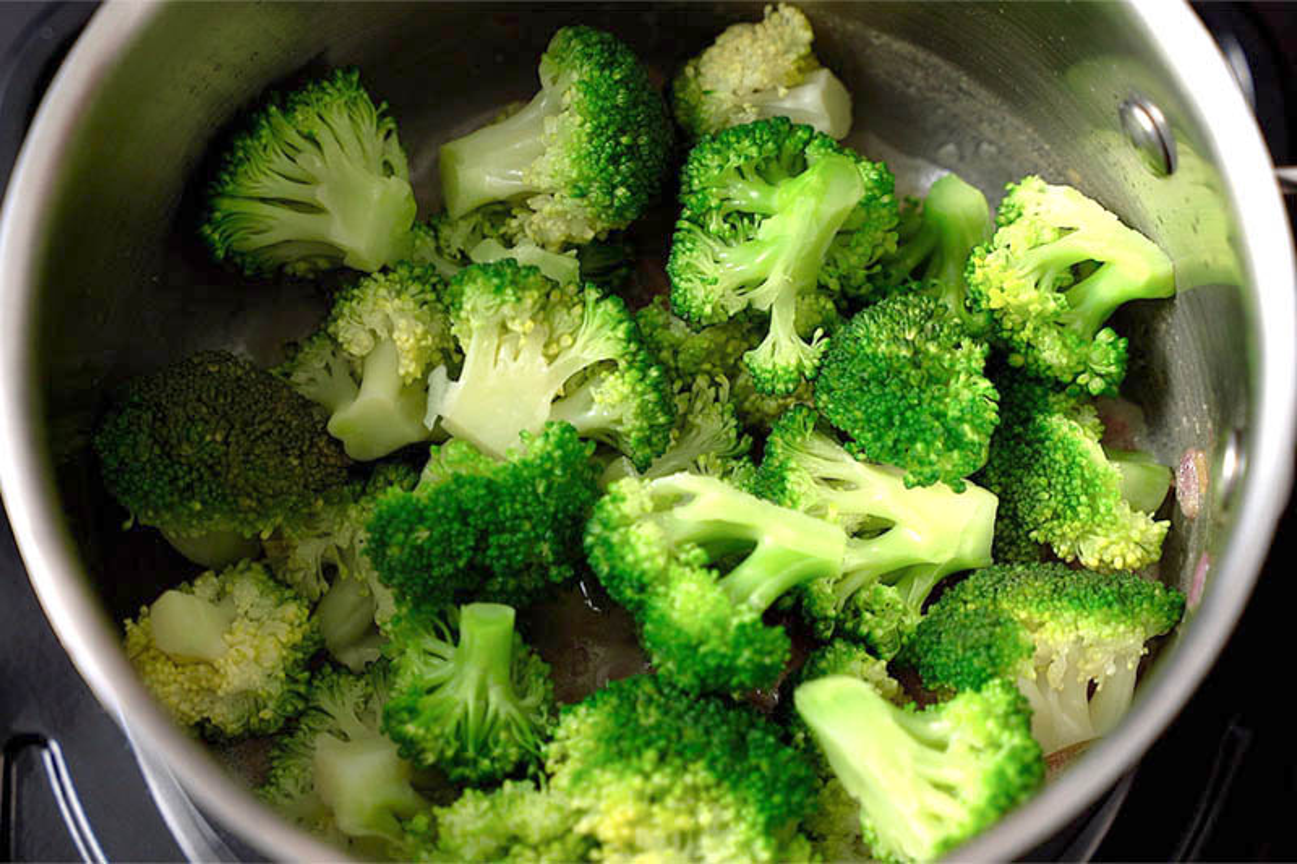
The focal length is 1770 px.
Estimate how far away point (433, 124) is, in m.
0.34
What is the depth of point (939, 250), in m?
0.32
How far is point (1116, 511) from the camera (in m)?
0.30
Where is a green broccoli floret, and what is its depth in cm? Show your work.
Location: (1046, 642)
Endpoints: (910, 642), (1169, 629)
Size in the image = √((1169 - 910)² + (642 - 629)²) = 259 px
Real size ≈ 4.2 cm
Distance = focal length · real size / size in the image = 1770 · 4.2 / 259 = 28.7 cm
